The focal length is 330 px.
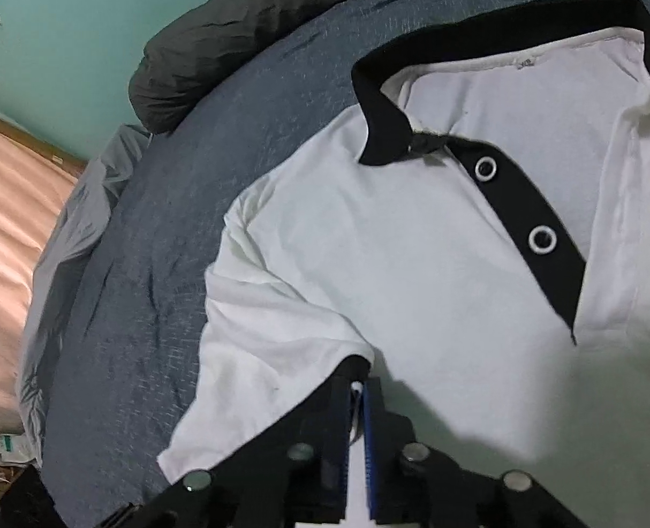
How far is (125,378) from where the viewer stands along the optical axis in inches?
12.00

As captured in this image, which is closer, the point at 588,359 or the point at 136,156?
the point at 588,359

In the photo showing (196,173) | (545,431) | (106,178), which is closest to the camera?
(545,431)

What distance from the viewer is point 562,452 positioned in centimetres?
7.2

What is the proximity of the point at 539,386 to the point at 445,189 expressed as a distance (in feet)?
0.33

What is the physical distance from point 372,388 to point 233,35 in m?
0.77

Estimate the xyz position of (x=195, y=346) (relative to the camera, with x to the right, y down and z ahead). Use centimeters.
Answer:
(-10.0, 6.0, 23.3)

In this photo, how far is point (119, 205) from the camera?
0.87m

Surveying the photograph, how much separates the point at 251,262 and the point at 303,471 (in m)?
0.15

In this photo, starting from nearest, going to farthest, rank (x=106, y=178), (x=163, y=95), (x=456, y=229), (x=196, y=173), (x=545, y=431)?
(x=545, y=431) → (x=456, y=229) → (x=196, y=173) → (x=163, y=95) → (x=106, y=178)

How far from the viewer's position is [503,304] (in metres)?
0.11

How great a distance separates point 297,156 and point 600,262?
21.0 cm

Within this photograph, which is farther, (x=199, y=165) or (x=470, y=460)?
(x=199, y=165)

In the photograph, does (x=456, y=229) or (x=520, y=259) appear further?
(x=456, y=229)

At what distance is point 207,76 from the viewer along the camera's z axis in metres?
0.68

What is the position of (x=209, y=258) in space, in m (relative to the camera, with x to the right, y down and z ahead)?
(-0.103, -0.007, 0.284)

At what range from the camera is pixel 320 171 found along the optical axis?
216mm

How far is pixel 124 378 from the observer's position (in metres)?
0.31

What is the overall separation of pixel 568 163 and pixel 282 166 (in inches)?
7.64

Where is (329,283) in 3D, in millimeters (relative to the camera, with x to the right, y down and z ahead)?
(2, 10, 166)

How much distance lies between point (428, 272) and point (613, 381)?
87 millimetres

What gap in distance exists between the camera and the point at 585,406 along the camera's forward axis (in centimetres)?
7.5

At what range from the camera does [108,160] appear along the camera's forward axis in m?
1.00
